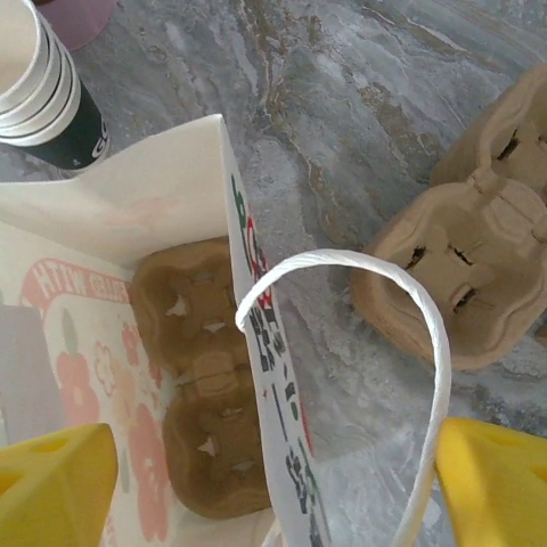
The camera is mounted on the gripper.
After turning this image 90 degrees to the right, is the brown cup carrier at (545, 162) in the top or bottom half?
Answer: bottom
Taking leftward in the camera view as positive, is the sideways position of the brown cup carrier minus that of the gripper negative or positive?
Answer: negative
